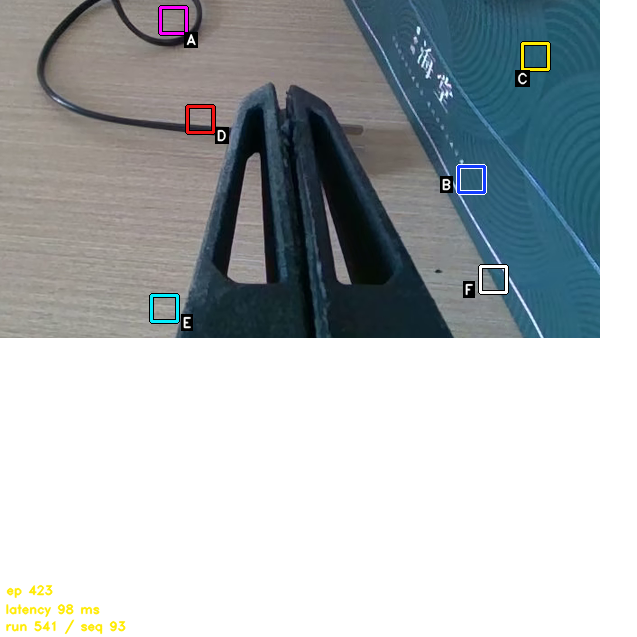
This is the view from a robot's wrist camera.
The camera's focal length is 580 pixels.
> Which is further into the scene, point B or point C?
Point B.
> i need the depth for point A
Approximately 0.357 m.
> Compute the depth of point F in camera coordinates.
Approximately 0.271 m.
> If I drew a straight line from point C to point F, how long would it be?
Approximately 0.106 m.
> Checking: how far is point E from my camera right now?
Approximately 0.241 m.
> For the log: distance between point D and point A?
Approximately 0.088 m.
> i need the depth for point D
Approximately 0.308 m.
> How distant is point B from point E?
Approximately 0.146 m.
